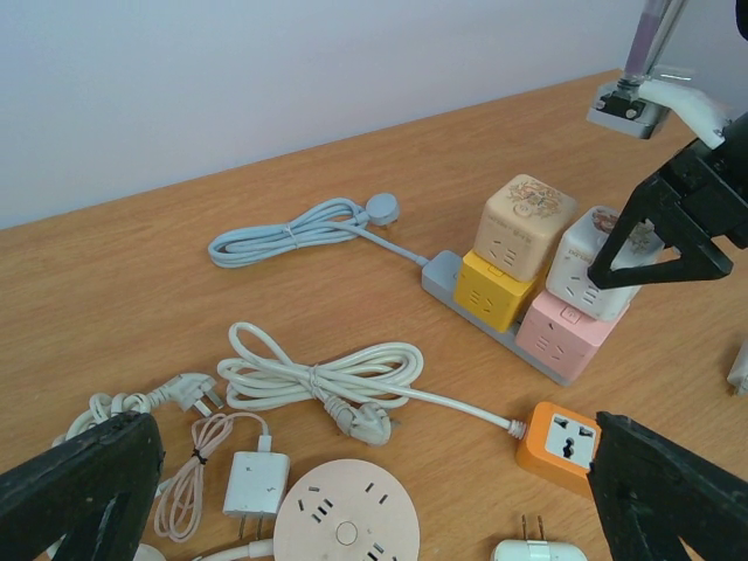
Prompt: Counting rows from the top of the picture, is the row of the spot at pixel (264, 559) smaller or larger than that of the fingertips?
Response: Larger.

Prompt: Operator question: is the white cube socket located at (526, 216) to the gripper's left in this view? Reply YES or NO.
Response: NO.

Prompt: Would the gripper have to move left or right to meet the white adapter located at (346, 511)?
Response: left

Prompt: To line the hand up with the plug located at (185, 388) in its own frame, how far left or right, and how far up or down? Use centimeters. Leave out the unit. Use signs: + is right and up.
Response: (-15.7, -17.5)

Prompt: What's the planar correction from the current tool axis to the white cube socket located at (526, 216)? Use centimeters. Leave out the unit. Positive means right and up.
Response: (11.2, -3.6)

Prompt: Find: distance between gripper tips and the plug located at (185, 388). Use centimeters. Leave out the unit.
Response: 32.5

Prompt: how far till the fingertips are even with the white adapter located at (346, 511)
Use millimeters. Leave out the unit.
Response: 144

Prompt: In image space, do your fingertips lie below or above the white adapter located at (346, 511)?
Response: Above.

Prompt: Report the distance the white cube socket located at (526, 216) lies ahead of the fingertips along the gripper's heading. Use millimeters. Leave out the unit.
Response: 257

